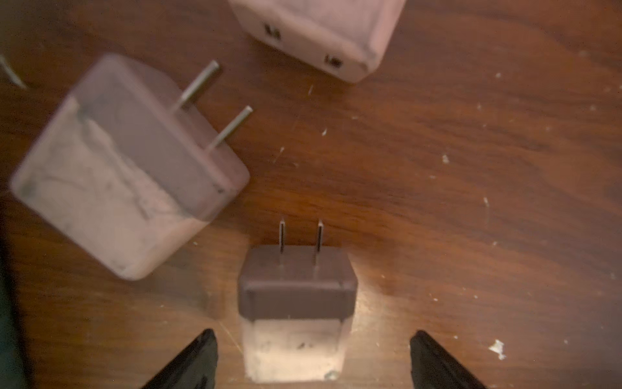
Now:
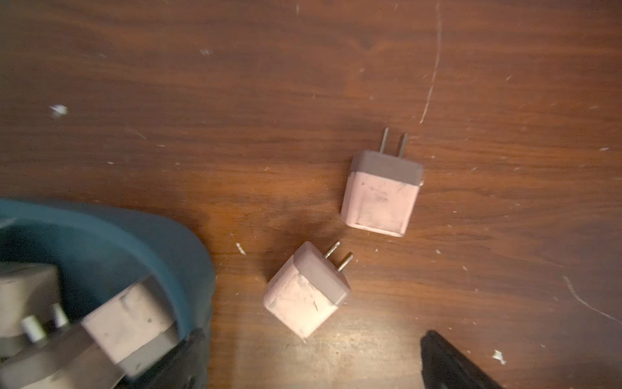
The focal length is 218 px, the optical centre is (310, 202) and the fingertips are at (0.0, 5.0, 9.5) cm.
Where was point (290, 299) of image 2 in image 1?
[71, 183]
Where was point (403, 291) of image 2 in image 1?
[369, 228]
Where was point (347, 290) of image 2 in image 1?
[221, 184]
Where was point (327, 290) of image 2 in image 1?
[166, 173]
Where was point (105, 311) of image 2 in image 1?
out of view
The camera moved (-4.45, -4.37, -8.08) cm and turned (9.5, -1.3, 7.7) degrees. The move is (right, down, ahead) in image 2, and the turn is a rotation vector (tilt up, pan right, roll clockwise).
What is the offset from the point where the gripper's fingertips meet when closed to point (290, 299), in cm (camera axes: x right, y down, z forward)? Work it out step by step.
Match in image 1: (71, 183)
Lens distortion: small
Without the rotation = (71, 183) rotated by (-9.5, 1.3, -7.7) degrees = (81, 251)
Shift in x = 81 − 290 = -209 px
Pixels from centre = 81 − 310 = -229 px
Depth = (focal length × move right − pixels from centre × move ahead) / shift = (218 × (-4.45) − (-229) × (-8.08)) / (-209) = (-970.1 − 1850.32) / (-209) = -2820.42 / (-209) = 13.5 cm
Right of the camera ≈ -1.3 cm
Down from the camera ≈ 5.6 cm
From the fingertips = (right, down, depth) − fingertips = (-1.3, 5.6, 13.5) − (0.0, 5.0, 9.5) = (-1.3, 0.6, 4.0) cm
Between the fingers? no
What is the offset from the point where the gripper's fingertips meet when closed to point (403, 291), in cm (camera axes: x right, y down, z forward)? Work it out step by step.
Match in image 1: (369, 228)
Lens distortion: small, but non-square pixels can throw off triangulation
Estimated depth ≈ 16.9 cm
Right of the camera ≈ 7.2 cm
Down from the camera ≈ 6.5 cm
From the fingertips = (right, down, depth) − fingertips = (7.2, 6.5, 16.9) − (0.0, 5.0, 9.5) = (7.2, 1.5, 7.4) cm
Between the fingers? no
